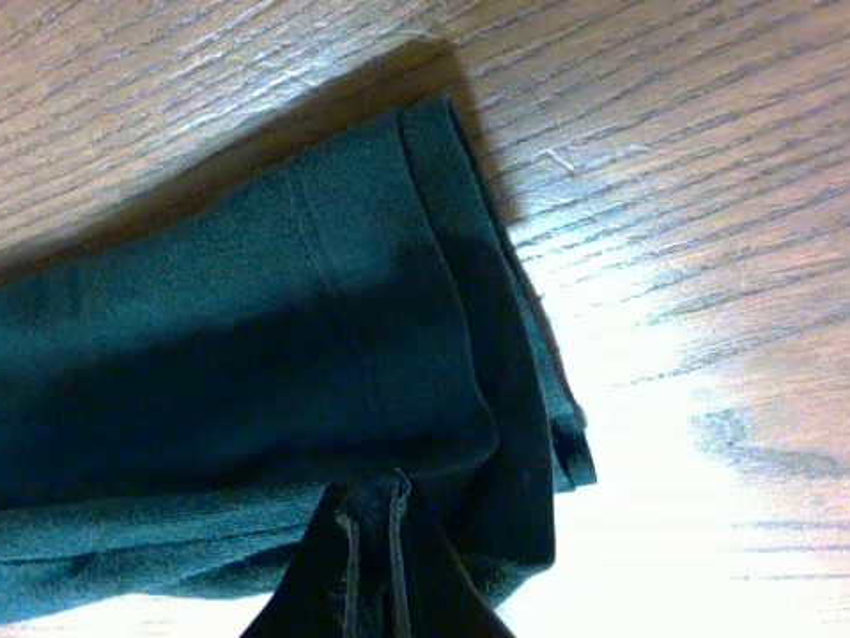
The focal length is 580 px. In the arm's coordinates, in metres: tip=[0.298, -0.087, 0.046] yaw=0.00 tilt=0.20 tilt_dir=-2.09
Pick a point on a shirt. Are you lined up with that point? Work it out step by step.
Shirt: pixel (339, 337)
Where the gripper would land: (392, 345)
Gap right in the picture ≈ -0.013 m
Gap up in the picture ≈ 0.000 m
Picture right, in the arm's axes = (cos(yaw), sin(yaw)) = (cos(0.00), sin(0.00)) = (1.000, 0.000)
Picture up, in the arm's axes = (-sin(yaw), cos(yaw)) = (0.000, 1.000)
Move = gap right · picture right + gap up · picture up = -0.013 · (1.000, 0.000) + 0.000 · (0.000, 1.000) = (-0.013, 0.000) m
New position = tip + move = (0.298, -0.087) + (-0.013, 0.000) = (0.285, -0.087) m
Distance to move = √((-0.013)² + 0.000²) = 0.013 m
Lined up (within 0.02 m)? 0.013 < 0.02, so yes
